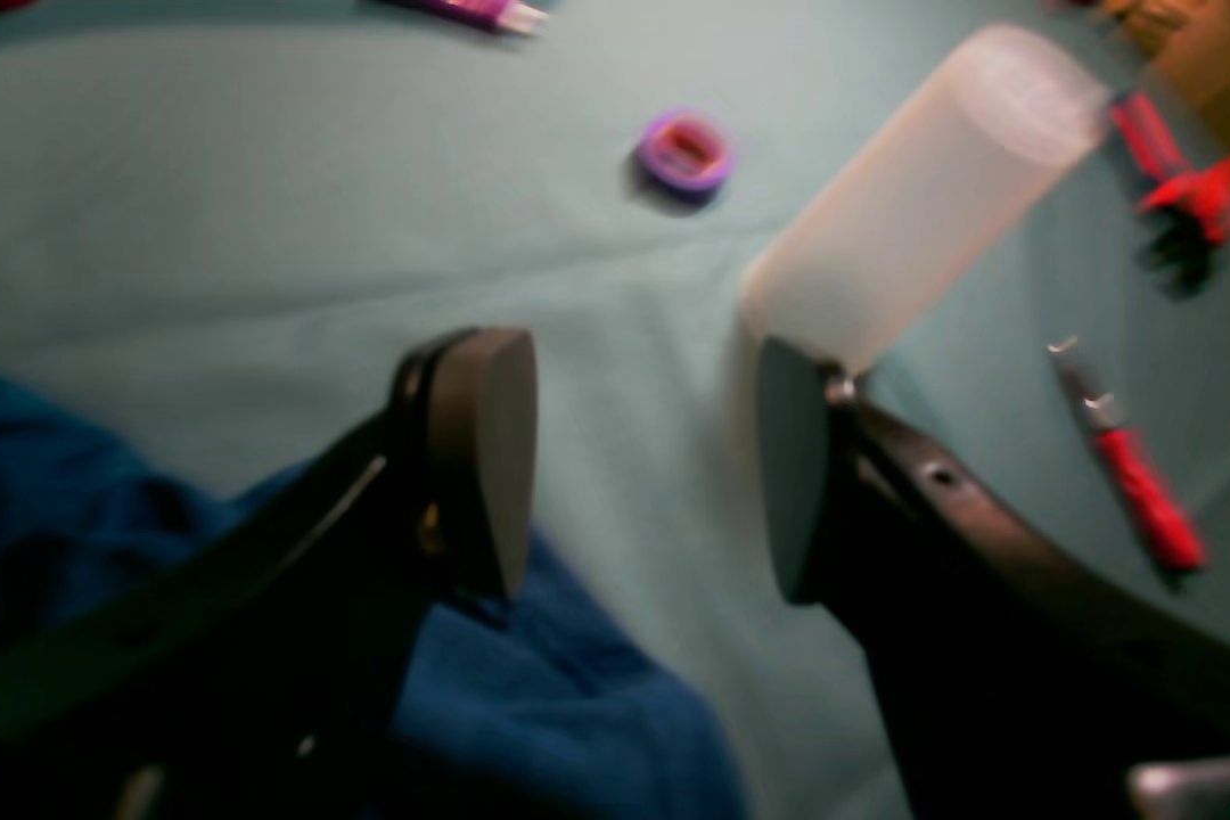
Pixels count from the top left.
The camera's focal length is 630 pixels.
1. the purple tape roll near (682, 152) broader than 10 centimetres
no
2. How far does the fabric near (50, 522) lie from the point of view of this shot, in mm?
That's 172 millimetres.
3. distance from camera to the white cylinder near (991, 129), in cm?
The depth is 22.1 centimetres.
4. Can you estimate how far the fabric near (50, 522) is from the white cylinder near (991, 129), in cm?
Roughly 32.2 centimetres.
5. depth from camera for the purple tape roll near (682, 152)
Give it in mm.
I'd estimate 335 millimetres.
